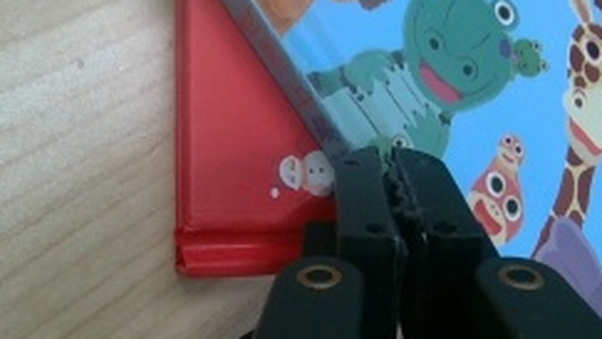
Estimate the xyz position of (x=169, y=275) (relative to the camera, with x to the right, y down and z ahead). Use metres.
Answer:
(-0.026, 0.021, 0.108)

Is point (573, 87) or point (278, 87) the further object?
point (573, 87)

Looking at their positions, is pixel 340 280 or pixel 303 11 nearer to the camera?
pixel 340 280

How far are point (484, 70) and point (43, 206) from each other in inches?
3.84

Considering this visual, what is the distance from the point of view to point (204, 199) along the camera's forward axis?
0.10 m

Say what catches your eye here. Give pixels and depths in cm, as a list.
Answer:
- red book [234, 154]: 10.6 cm

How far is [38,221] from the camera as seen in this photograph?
10.0 centimetres

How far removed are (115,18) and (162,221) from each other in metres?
0.04

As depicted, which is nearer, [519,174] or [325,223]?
[325,223]

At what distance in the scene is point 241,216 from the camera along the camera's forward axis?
0.342 ft

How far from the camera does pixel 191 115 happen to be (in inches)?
4.11

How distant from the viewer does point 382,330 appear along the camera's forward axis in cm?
7.7

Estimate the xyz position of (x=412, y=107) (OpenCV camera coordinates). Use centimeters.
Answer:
(2.4, -1.3, 11.3)

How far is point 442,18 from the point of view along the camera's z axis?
121 millimetres

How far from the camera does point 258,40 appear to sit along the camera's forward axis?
108 mm

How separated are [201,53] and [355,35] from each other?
31mm

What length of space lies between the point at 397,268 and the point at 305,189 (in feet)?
0.13

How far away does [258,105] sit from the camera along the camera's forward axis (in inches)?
4.32
